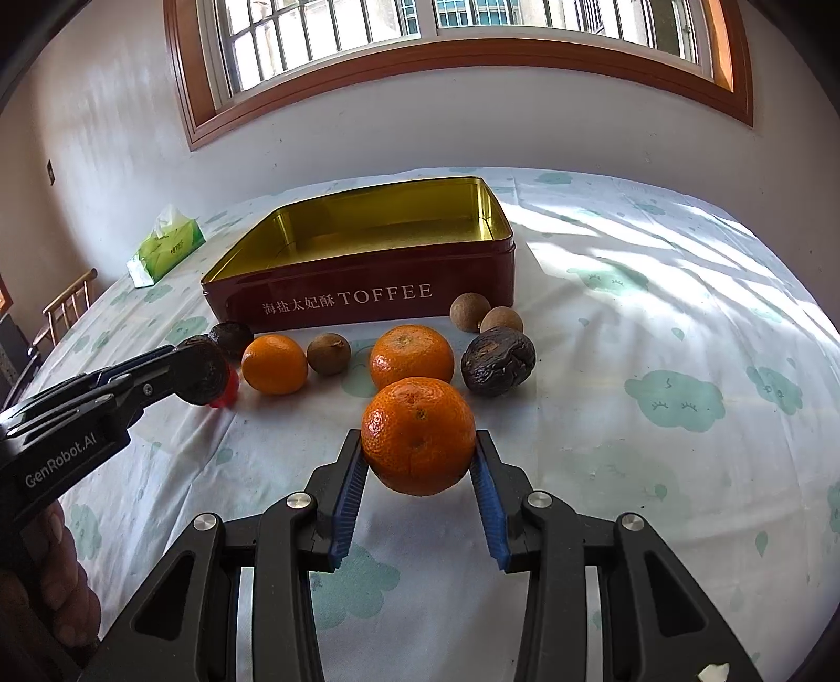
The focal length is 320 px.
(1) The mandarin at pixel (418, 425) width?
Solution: 38 millimeters
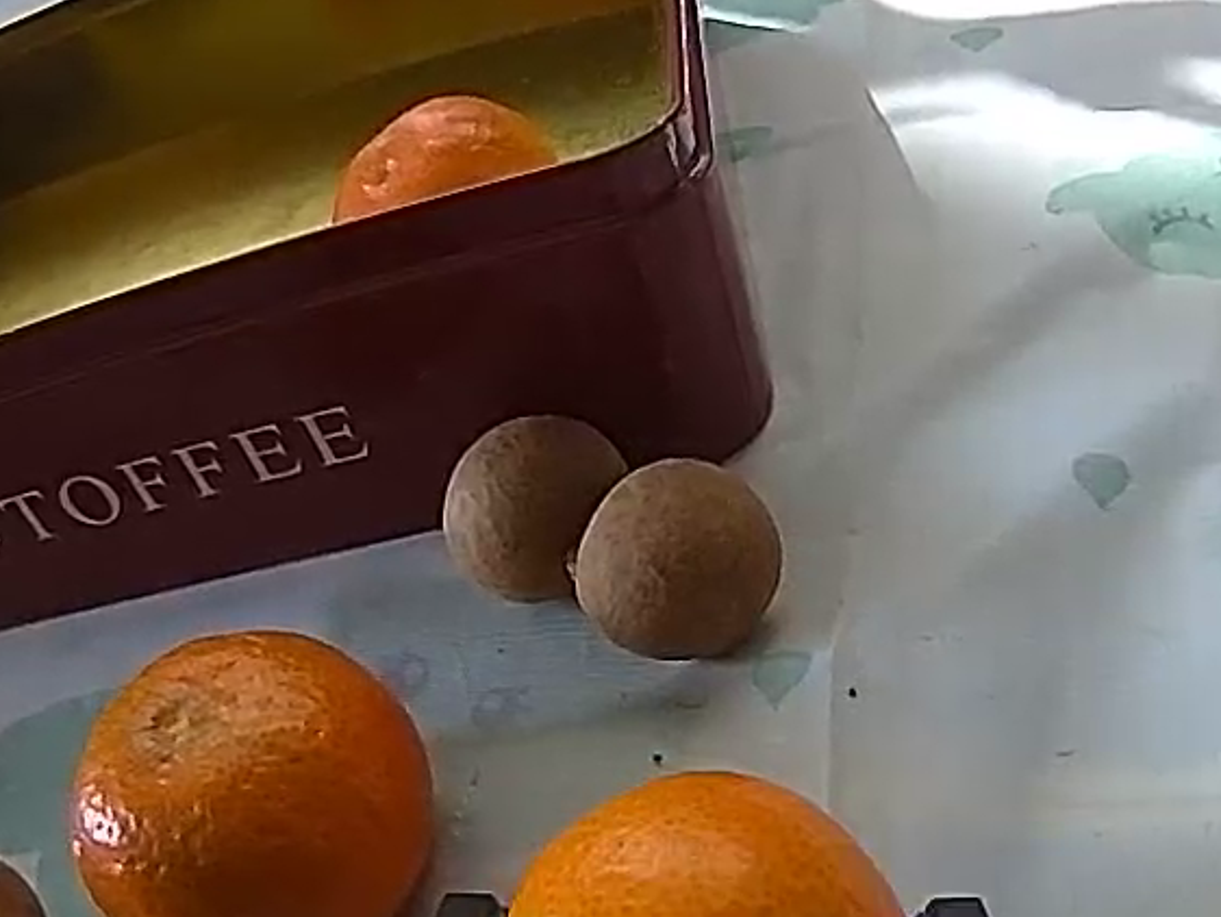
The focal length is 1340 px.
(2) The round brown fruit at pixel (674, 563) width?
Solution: 23 millimeters
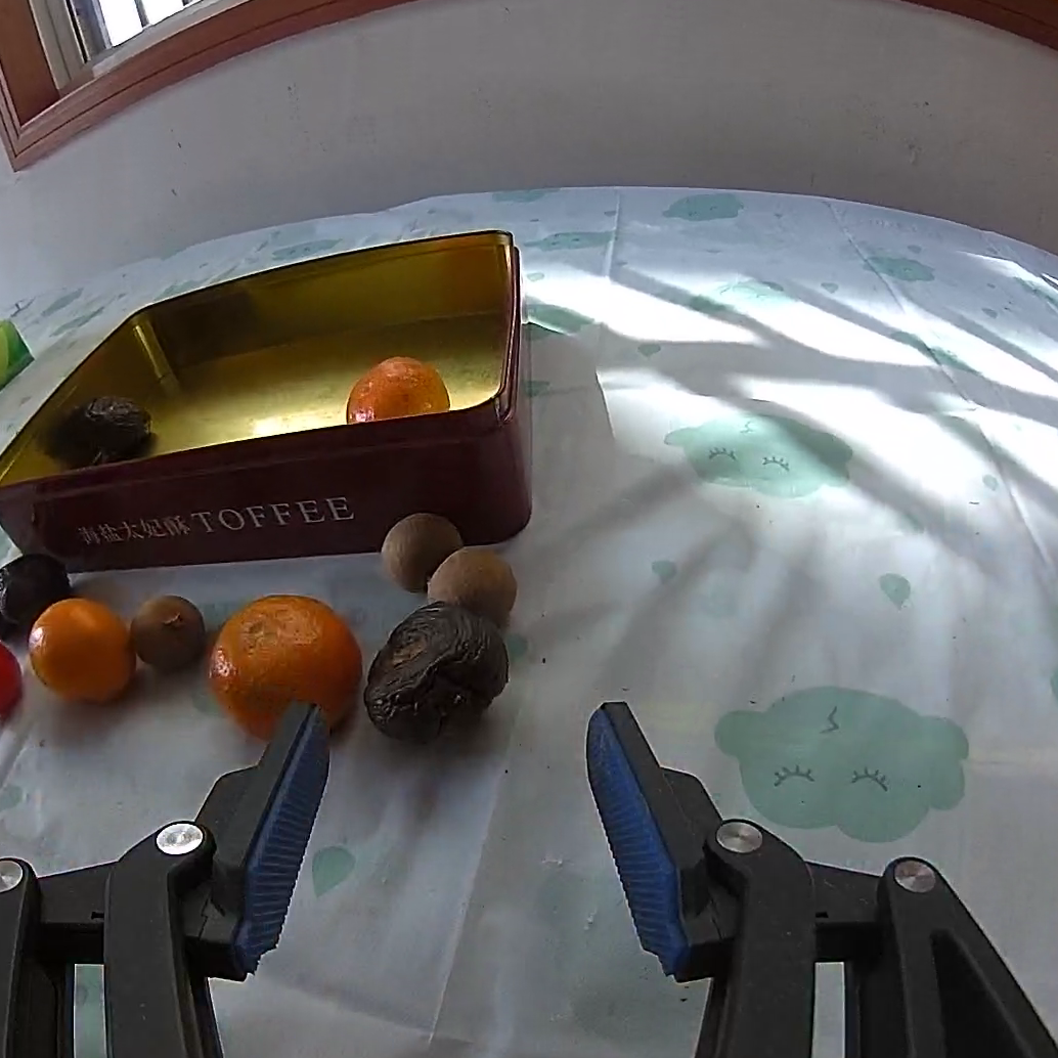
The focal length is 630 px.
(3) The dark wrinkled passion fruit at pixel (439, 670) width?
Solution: 37 millimeters
